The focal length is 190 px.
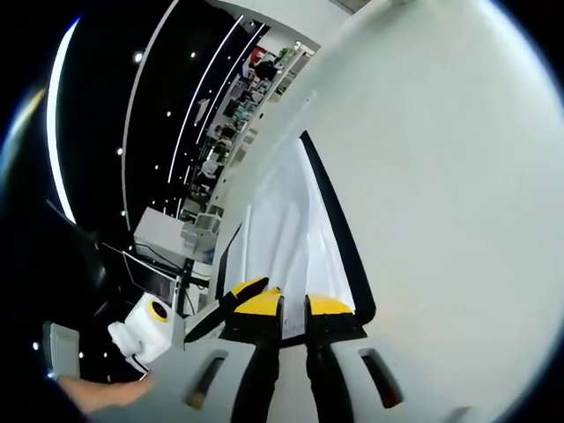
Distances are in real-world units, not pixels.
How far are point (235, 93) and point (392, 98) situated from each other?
17.285ft

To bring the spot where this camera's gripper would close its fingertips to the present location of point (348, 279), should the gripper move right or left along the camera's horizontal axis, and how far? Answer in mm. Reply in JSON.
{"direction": "right", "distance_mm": 38}

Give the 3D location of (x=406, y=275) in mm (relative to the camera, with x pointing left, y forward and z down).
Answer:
(-69, 90, 35)

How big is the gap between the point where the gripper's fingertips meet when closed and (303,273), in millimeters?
38

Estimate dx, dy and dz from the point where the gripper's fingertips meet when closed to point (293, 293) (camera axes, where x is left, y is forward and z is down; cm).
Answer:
(0.0, 3.8, 1.2)

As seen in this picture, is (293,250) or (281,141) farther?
(281,141)

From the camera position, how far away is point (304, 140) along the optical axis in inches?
12.05

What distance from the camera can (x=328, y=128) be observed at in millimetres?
249

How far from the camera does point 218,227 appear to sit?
331.7cm

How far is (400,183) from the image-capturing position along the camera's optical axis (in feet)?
0.381

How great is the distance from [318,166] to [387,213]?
0.128 m

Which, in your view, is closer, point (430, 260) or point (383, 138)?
point (430, 260)

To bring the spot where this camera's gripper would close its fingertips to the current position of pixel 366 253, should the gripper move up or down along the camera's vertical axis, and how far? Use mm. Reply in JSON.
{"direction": "up", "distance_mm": 35}

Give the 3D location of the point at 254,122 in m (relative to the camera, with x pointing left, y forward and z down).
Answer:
(0.455, 2.158, -1.194)

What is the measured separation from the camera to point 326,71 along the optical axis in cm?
37.6

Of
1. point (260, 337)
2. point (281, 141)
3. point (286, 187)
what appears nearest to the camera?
point (260, 337)

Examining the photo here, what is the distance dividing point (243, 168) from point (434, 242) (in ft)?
2.947

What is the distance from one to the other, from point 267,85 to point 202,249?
13.785 feet

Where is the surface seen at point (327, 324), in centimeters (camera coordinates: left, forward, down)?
(-1.8, 7.5, 5.1)

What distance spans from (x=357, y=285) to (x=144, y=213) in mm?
5361

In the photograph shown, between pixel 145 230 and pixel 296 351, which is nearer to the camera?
pixel 296 351

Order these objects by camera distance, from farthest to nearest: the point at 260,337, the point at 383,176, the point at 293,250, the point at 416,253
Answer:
the point at 293,250 → the point at 383,176 → the point at 416,253 → the point at 260,337

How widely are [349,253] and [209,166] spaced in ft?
16.336

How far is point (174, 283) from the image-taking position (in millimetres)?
556

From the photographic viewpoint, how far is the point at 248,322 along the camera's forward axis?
74mm

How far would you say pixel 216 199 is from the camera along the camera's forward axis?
289.7 cm

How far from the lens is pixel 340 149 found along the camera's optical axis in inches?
7.90
